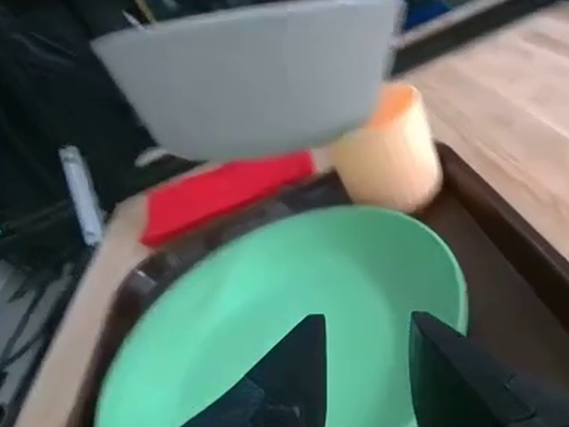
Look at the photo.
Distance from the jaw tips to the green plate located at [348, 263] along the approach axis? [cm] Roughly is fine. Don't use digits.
twenty-five centimetres

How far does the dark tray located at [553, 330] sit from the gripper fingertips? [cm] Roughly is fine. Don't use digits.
twenty centimetres

